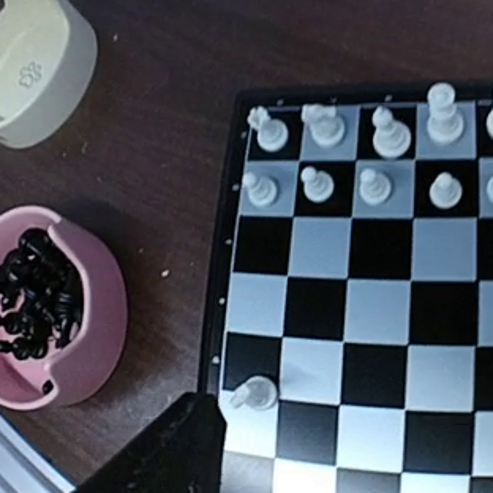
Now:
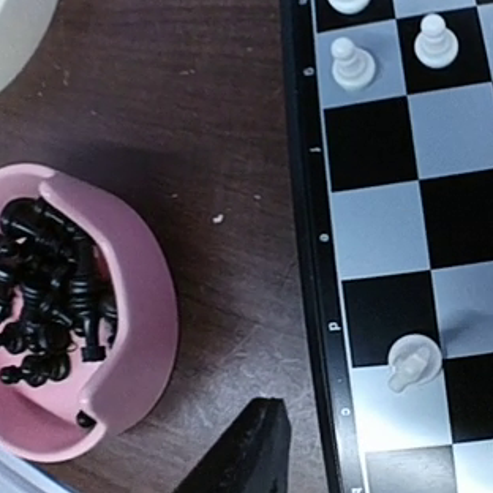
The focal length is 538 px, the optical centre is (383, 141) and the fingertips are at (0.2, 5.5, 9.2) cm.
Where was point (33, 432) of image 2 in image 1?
[9, 387]
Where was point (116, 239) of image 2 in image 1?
[93, 272]
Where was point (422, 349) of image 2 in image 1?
[266, 388]
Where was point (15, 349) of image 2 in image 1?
[11, 331]
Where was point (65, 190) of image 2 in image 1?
[65, 233]
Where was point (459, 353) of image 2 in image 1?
[288, 396]
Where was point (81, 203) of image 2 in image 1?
[75, 243]
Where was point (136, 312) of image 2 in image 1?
[95, 321]
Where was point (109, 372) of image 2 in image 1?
[68, 354]
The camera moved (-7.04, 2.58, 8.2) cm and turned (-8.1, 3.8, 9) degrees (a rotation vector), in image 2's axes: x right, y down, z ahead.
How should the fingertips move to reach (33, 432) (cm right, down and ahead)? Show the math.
Same point in image 1: (9, 387)
Lens distortion: too large to triangulate
Estimated depth ≈ 17.8 cm
Right of the camera ≈ -15.5 cm
Down from the camera ≈ 12.9 cm
From the fingertips = (right, down, depth) − fingertips = (-15.5, 12.9, 17.8) − (0.2, 5.5, 9.2) = (-15.7, 7.4, 8.6) cm
Between the fingers? no
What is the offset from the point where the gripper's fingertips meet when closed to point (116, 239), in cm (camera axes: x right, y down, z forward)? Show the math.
Same point in image 1: (93, 272)
Lens distortion: too large to triangulate
Estimated depth ≈ 18.0 cm
Right of the camera ≈ -9.9 cm
Down from the camera ≈ 3.6 cm
From the fingertips = (right, down, depth) − fingertips = (-9.9, 3.6, 18.0) − (0.2, 5.5, 9.2) = (-10.1, -1.9, 8.8) cm
Between the fingers? no
